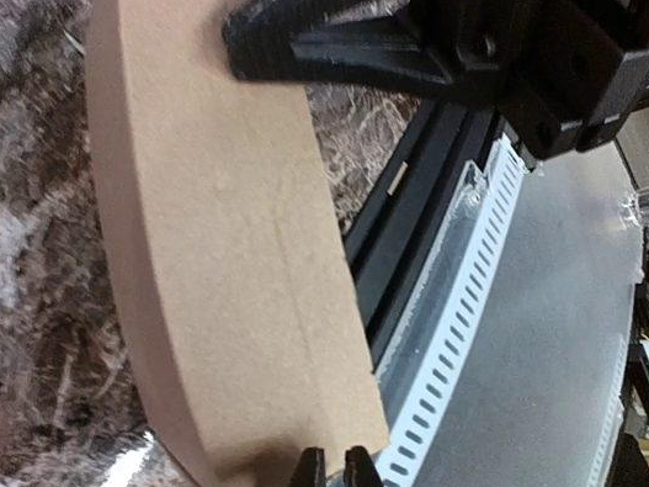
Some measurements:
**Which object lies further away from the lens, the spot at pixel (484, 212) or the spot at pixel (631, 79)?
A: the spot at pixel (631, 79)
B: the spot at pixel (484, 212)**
B

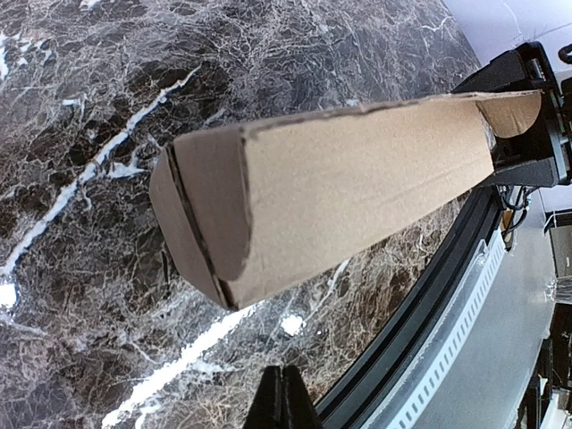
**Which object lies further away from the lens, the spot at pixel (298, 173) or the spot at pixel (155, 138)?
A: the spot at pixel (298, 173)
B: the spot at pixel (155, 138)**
B

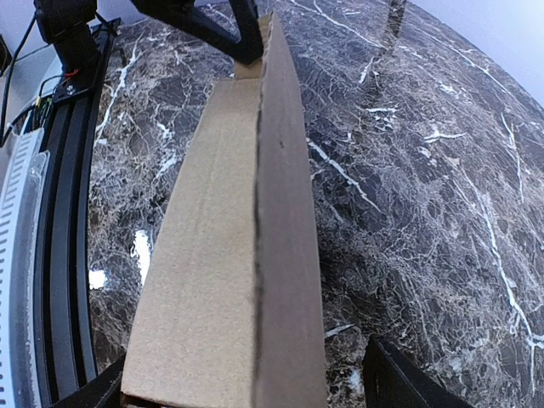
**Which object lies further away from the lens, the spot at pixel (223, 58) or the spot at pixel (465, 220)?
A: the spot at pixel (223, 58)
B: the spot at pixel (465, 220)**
A

